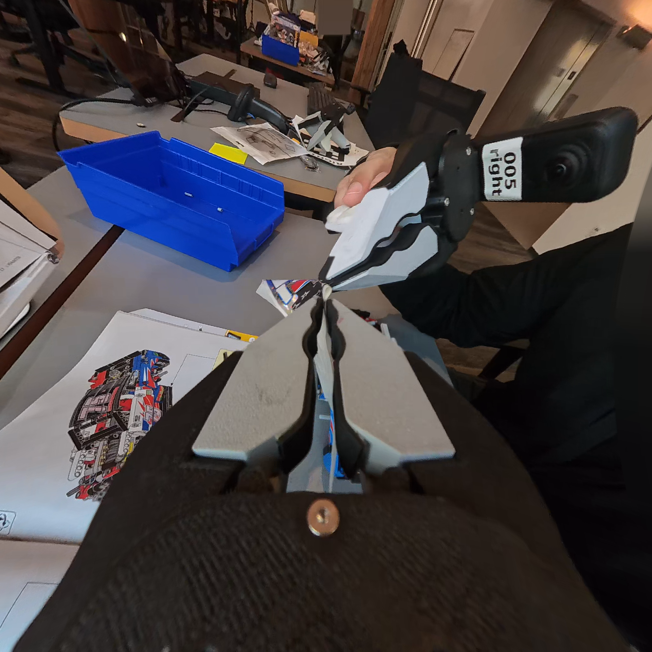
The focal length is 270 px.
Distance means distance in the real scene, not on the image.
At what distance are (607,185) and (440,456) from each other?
0.615 feet

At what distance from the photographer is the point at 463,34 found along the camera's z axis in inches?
180.69

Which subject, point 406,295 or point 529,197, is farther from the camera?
point 406,295

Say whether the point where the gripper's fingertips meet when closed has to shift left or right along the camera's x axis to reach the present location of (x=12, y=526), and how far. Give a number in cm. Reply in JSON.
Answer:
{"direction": "left", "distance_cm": 23.2}

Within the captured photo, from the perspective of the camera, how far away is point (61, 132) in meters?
1.89

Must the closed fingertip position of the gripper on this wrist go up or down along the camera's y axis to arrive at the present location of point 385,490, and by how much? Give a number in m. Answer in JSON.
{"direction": "down", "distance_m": 0.049}

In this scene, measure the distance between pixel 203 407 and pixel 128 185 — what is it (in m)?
0.48

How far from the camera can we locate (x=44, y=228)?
1.082ft

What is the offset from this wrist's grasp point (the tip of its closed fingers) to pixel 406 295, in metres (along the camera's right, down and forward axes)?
(0.124, -0.031, 0.266)

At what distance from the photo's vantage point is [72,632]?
1.50 inches

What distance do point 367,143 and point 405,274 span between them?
1.08 m

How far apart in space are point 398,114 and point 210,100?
84.0cm

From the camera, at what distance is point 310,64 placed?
234.9 cm

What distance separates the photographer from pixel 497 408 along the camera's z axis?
0.43 meters

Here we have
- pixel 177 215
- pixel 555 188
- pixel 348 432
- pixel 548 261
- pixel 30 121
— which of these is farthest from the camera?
pixel 30 121

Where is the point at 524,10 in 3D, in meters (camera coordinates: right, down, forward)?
(2.944, -4.676, 4.057)

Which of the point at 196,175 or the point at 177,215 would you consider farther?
the point at 196,175

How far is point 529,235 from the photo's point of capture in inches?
123.85

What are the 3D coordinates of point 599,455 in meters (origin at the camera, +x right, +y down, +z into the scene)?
(0.279, 0.132, 0.279)

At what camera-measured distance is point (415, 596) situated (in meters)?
0.04

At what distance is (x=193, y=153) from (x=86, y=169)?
20.9cm

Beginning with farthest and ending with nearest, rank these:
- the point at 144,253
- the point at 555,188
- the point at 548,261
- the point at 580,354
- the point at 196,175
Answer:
the point at 196,175 → the point at 144,253 → the point at 548,261 → the point at 580,354 → the point at 555,188

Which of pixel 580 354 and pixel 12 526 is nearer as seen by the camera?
pixel 12 526

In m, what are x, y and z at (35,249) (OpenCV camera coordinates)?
(-0.323, -0.085, 0.305)

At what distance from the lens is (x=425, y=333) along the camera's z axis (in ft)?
1.66

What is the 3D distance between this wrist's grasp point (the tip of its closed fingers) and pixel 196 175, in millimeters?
598

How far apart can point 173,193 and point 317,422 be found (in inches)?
23.12
